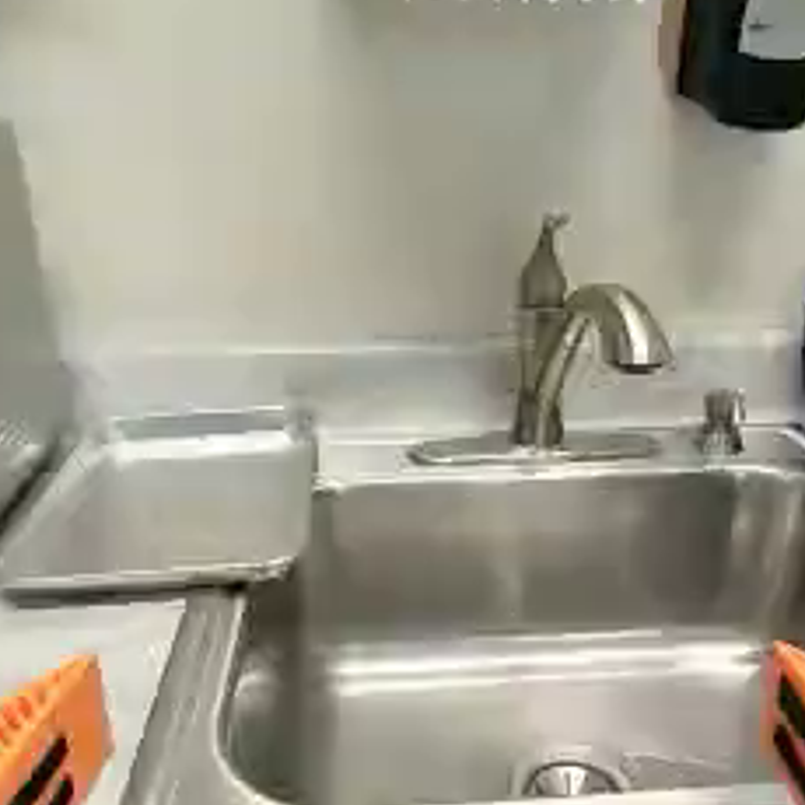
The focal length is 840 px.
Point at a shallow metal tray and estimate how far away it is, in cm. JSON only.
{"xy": [166, 498], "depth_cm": 76.0}
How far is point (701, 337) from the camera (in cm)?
92.8
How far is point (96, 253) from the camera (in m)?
0.84
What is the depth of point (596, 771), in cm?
76.3
